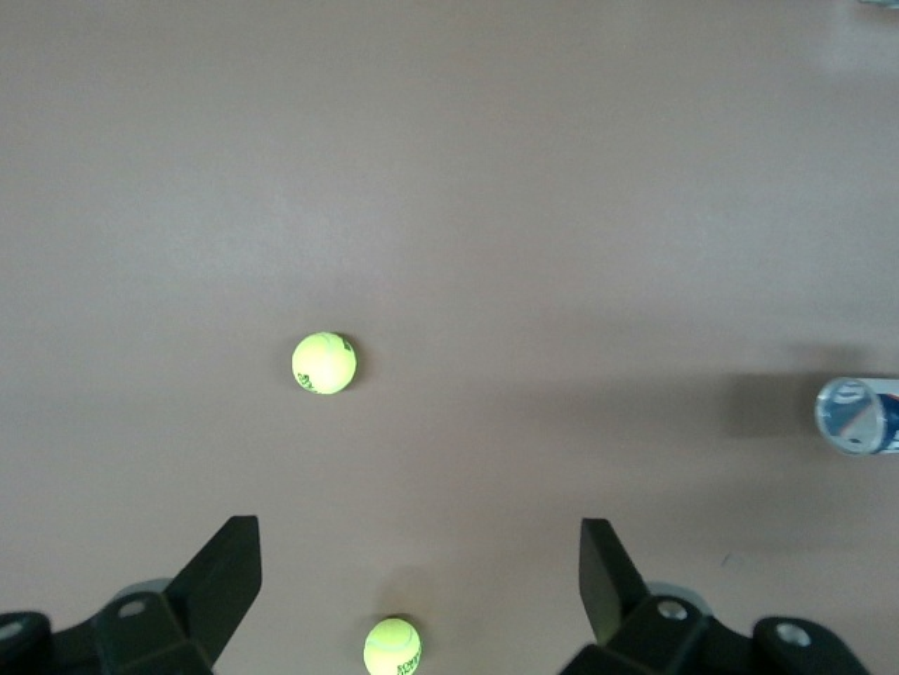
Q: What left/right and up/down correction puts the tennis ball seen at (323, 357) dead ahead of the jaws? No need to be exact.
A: 13 cm left, 1 cm up.
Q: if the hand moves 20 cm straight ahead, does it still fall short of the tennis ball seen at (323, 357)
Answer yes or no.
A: Yes.
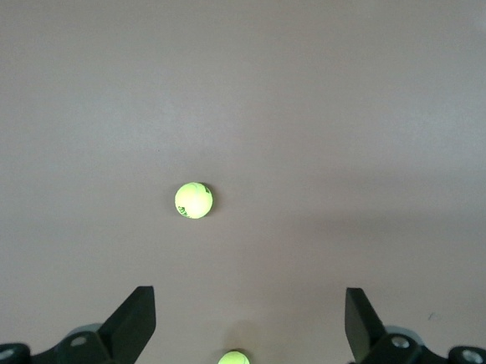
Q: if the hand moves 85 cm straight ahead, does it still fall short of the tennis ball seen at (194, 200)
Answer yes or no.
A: No.
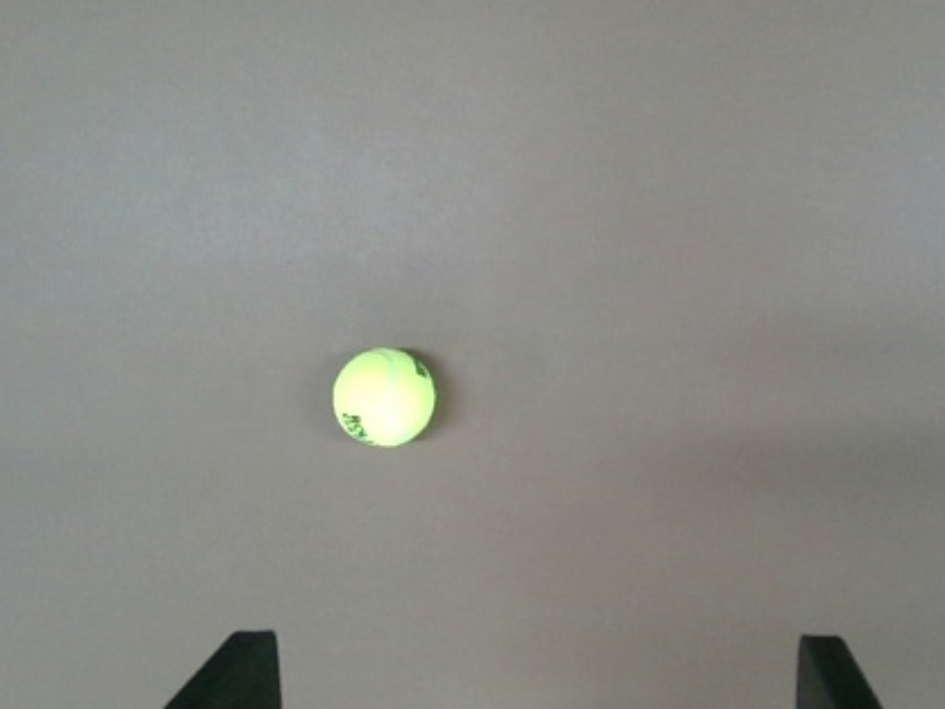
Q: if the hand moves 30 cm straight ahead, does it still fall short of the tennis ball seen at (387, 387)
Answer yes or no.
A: Yes.
